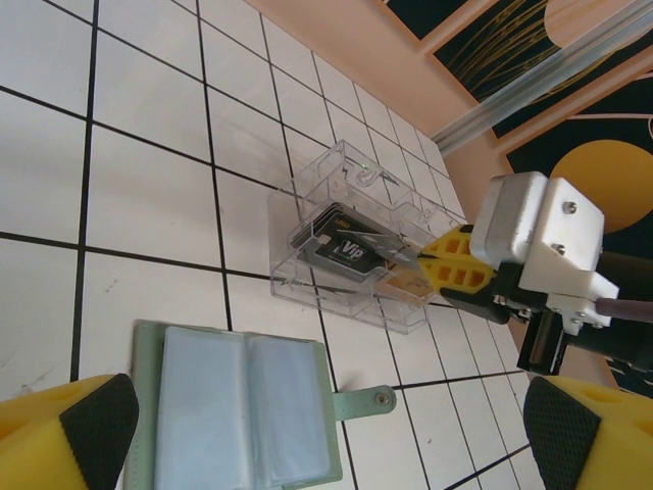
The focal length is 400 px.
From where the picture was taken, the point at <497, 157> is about 85.5 cm away.
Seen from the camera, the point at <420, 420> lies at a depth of 40.7 cm.
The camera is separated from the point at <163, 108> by 33.6 cm.
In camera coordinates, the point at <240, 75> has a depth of 44.2 cm.
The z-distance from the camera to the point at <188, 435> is 22.7 cm.
